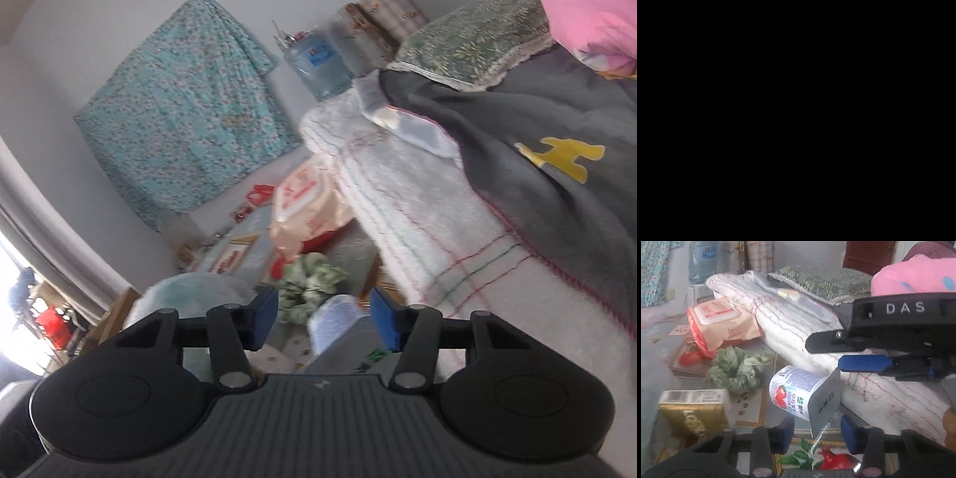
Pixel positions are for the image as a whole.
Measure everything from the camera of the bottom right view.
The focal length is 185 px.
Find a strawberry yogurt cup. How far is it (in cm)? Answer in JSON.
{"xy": [796, 392], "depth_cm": 17.9}
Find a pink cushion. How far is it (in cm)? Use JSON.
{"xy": [930, 277], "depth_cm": 47.0}
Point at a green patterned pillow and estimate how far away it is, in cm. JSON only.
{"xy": [823, 280], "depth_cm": 52.2}
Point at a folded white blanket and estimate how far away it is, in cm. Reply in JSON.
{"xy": [790, 324], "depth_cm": 28.2}
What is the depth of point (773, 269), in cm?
156.4
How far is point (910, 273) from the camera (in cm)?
49.5
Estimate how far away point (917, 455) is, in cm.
6.5
